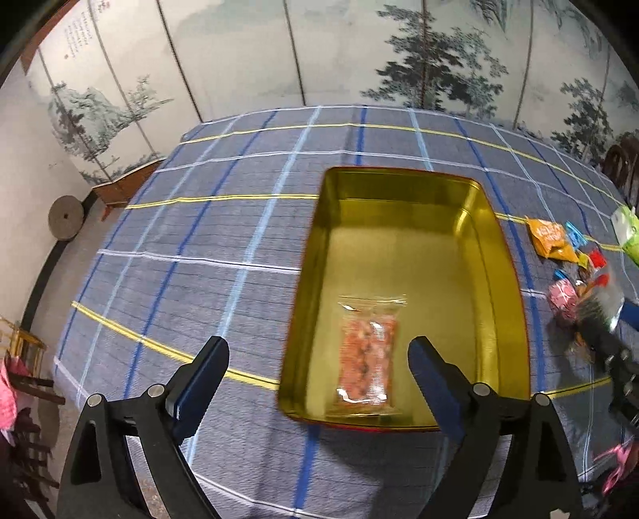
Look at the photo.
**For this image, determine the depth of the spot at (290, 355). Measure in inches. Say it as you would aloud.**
six inches

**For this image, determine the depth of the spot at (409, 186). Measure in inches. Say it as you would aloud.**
ten inches

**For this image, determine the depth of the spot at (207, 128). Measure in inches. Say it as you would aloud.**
twenty inches

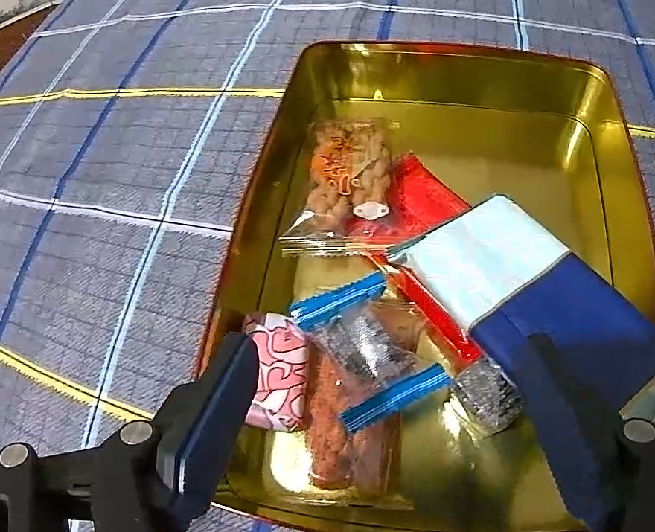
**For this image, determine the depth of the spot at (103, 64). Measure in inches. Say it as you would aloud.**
fourteen inches

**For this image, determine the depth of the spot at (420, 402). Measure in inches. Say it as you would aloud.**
eight inches

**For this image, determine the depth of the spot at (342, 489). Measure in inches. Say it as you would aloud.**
seven inches

